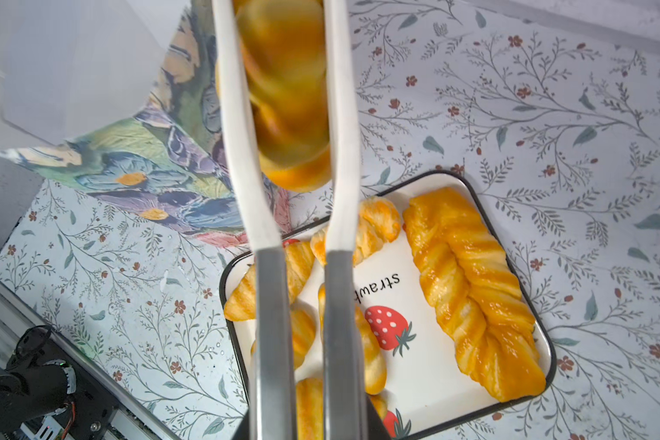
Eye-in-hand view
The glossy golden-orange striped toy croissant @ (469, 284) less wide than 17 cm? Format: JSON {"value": true}
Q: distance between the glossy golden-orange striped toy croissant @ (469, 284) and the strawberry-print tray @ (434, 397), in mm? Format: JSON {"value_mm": 130}
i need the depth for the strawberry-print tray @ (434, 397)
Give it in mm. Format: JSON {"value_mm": 339}
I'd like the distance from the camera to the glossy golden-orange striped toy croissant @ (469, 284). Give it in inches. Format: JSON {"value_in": 13.1}
